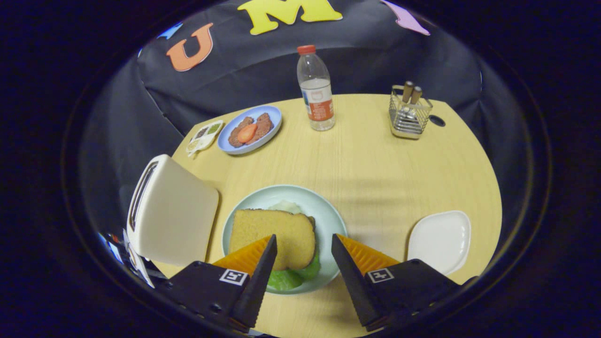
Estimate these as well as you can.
If you stretched a string from point (379,68) straight to point (271,95), how long would it be? Tell me briefly.
They're about 48.0 centimeters apart.
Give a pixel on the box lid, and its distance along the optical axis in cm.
I can't spot any box lid.
Do you have the pale green plate in sight? Reply YES or NO.
YES
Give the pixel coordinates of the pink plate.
This photo doesn't show any pink plate.
